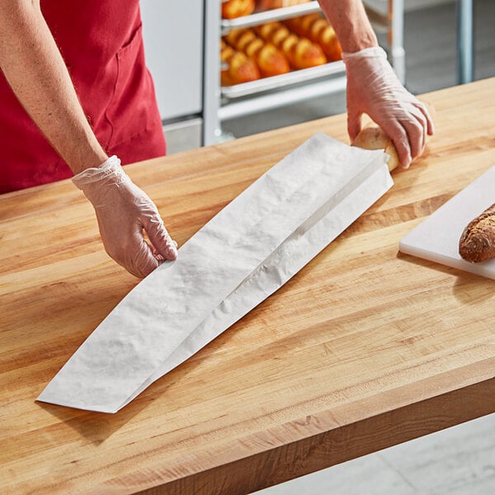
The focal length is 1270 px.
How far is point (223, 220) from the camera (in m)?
1.98
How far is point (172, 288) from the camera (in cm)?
184.9
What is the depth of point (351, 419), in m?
1.65
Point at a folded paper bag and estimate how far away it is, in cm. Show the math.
Pixel: (223, 272)
Endpoints: (58, 403), (379, 151)
Span in pixels = sqrt((379 - 58)^2 + (403 - 151)^2) = 408 px
Physical span ≈ 60.2 cm
Depth = focal length * physical span / span in pixels = 1270 * 60.2 / 408 = 187.4 cm
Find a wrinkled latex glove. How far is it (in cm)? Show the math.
Pixel: (126, 219)
Endpoints: (94, 167), (156, 266)
Span in pixels = sqrt((156 - 94)^2 + (266 - 167)^2) = 117 px
Physical span ≈ 17.4 cm
Depth = focal length * physical span / span in pixels = 1270 * 17.4 / 117 = 188.9 cm
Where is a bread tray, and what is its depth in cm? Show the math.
Pixel: (284, 80)
Endpoints: (221, 93), (343, 65)
Span in pixels = sqrt((343 - 221)^2 + (93 - 65)^2) = 125 px
Physical span ≈ 38.8 cm
Depth = focal length * physical span / span in pixels = 1270 * 38.8 / 125 = 394.2 cm
